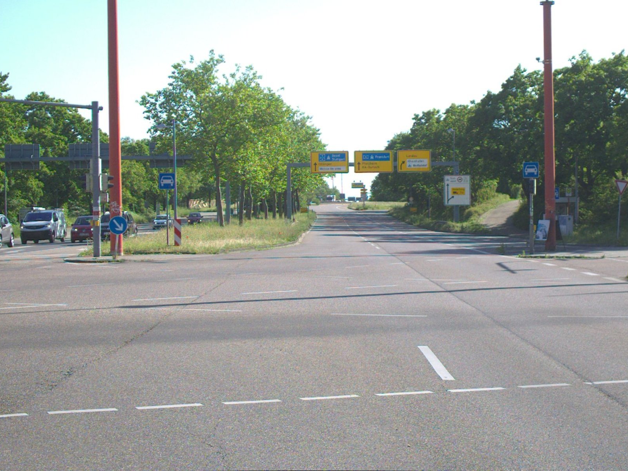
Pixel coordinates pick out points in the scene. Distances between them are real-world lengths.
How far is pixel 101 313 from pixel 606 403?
1056 centimetres

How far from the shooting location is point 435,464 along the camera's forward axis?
839 cm

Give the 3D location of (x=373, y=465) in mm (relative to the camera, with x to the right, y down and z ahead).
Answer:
(368, 1427, 8396)

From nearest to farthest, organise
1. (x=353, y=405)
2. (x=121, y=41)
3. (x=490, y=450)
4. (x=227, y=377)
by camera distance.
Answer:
(x=490, y=450) < (x=353, y=405) < (x=227, y=377) < (x=121, y=41)

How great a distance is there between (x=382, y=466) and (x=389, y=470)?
72 millimetres

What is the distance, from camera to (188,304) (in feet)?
73.1

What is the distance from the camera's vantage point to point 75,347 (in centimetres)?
1532

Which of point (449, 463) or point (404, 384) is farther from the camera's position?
point (404, 384)

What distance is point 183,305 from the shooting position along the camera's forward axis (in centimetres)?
2217

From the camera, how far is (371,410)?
10.9 metres

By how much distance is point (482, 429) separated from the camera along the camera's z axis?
32.4 ft

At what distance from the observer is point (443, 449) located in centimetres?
901

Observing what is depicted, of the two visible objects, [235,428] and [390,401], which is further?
[390,401]

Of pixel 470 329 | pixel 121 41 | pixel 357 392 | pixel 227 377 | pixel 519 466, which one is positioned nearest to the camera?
pixel 519 466

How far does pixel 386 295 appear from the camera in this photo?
82.4 feet

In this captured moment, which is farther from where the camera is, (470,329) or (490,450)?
(470,329)

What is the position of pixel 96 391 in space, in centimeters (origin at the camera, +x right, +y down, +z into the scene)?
(-190, 136, 1176)

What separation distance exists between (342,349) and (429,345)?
1.19 metres

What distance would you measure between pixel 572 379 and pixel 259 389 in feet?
9.97

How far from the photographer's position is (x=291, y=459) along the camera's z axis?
342 inches

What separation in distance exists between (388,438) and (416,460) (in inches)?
34.2

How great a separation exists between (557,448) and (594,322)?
995 centimetres

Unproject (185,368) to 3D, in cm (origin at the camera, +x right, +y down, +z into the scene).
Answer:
(-129, 133, 1353)
